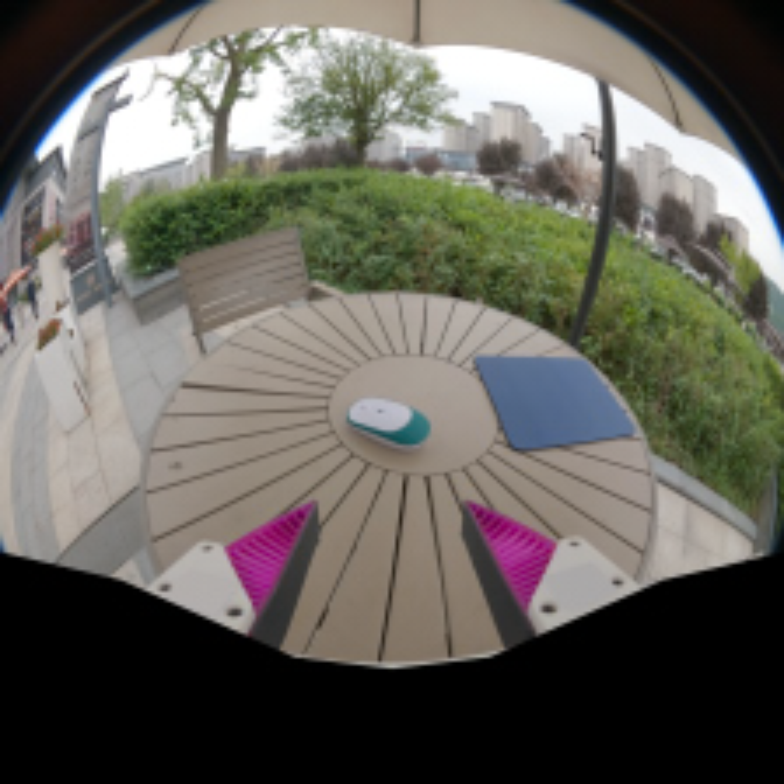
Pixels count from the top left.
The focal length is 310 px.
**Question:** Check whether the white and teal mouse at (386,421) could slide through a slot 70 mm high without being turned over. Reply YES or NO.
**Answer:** YES

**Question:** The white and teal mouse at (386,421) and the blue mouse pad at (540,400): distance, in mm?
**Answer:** 244 mm

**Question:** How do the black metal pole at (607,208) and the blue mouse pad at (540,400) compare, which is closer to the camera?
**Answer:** The blue mouse pad

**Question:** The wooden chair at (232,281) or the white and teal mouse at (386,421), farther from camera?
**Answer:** The wooden chair

